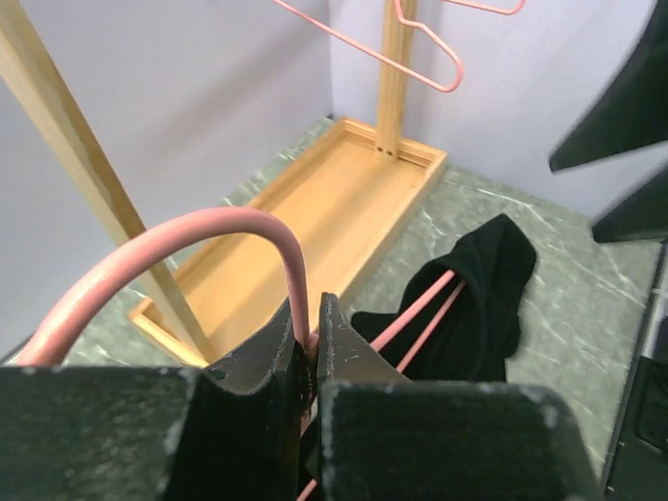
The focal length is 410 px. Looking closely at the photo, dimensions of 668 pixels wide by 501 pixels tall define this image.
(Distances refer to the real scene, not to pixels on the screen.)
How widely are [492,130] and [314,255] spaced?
40.8 centimetres

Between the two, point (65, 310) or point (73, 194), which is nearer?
point (65, 310)

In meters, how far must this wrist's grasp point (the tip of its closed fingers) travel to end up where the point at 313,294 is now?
0.487

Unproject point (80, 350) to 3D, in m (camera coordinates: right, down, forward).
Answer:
(-0.368, 0.142, 0.592)

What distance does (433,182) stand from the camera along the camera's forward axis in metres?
0.764

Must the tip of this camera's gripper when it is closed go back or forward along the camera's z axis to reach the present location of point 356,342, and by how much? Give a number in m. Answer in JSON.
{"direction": "back", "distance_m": 0.055}

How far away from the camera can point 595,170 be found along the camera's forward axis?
0.698 metres

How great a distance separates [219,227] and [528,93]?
741mm

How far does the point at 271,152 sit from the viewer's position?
2.809ft

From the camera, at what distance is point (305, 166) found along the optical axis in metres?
0.788

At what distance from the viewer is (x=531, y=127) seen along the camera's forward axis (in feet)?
2.336

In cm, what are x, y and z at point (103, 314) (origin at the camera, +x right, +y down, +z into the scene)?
(-35.5, 9.5, 62.9)

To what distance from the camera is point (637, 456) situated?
48.1 centimetres

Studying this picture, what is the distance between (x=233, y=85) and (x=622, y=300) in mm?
715

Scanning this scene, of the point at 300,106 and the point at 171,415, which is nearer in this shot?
the point at 171,415

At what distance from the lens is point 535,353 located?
22.33 inches

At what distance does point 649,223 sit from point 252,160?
723 millimetres

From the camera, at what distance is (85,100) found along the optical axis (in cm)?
51.3

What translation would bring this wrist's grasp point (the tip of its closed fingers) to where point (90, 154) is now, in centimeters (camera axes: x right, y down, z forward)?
(-16.2, -8.6, 13.0)

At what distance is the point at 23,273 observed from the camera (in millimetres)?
556

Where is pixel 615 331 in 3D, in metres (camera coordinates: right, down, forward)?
(0.409, 0.113, 0.584)

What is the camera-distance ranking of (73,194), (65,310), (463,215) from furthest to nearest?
(463,215), (73,194), (65,310)

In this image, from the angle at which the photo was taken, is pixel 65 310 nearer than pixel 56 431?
No

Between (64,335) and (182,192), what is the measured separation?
0.693 metres

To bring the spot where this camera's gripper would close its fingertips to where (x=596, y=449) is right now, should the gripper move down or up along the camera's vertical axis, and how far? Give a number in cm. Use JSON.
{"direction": "down", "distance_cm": 22.0}

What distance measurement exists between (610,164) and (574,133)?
0.533 m

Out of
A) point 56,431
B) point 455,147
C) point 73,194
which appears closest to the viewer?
point 56,431
